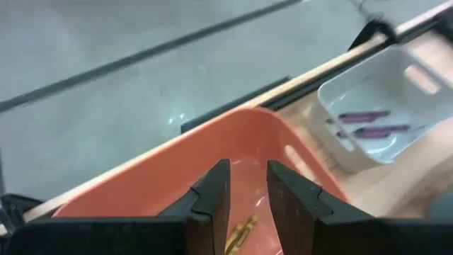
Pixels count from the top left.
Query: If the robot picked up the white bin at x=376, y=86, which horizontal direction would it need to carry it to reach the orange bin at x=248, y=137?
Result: Left.
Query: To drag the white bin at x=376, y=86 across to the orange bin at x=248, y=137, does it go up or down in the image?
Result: Down.
